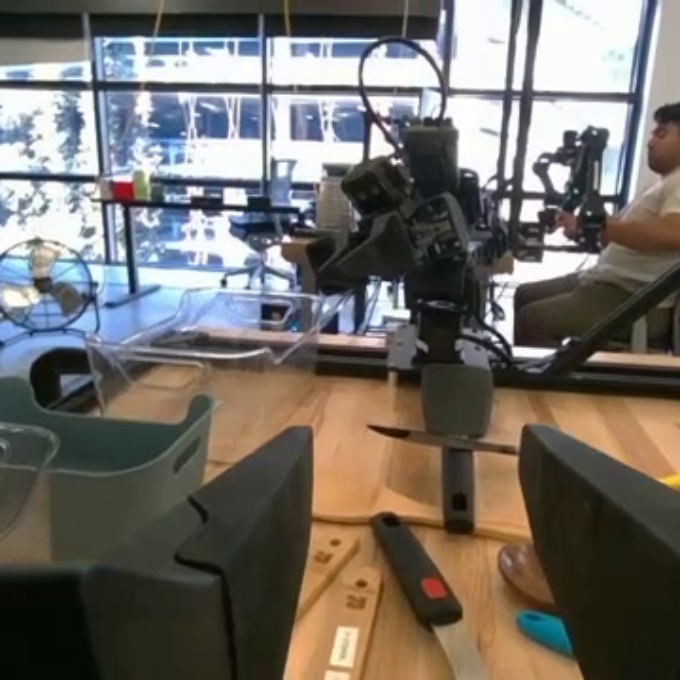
lateral and vertical gripper move to the teal handle (mm)	89 to the right, 214 down
remaining gripper advance to the teal handle (mm)	177
